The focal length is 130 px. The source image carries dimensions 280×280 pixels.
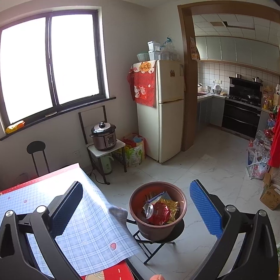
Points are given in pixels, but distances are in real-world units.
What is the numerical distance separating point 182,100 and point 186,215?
140.6 cm

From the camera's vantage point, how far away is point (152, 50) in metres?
1.268

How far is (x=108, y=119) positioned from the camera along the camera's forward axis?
5.777 feet

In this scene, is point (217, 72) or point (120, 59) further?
point (217, 72)

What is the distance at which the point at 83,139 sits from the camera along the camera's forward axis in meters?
1.606

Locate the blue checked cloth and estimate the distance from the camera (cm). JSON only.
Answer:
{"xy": [71, 226], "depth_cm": 38.8}

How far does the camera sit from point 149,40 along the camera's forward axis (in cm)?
169.5

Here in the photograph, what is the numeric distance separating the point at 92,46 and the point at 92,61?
22.1cm

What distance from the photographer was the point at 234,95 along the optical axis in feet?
8.093

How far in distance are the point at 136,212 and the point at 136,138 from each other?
140.5cm

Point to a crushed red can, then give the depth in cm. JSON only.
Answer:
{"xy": [153, 212], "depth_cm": 48.0}

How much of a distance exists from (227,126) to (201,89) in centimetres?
113.9

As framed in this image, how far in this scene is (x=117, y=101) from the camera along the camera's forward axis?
1.757 meters

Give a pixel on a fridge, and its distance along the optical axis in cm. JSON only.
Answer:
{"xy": [162, 110], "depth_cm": 148.9}

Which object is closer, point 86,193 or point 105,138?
point 86,193

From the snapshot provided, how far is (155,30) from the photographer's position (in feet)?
5.077

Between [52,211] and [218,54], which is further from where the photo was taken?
[218,54]

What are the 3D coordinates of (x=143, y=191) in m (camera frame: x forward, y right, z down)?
(0.619, 0.019, 0.253)

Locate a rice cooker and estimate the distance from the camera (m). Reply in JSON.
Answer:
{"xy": [104, 138], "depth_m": 1.361}

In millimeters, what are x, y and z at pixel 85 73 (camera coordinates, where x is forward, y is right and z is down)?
(1476, -710, -884)

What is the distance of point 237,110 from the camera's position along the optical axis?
227.1cm
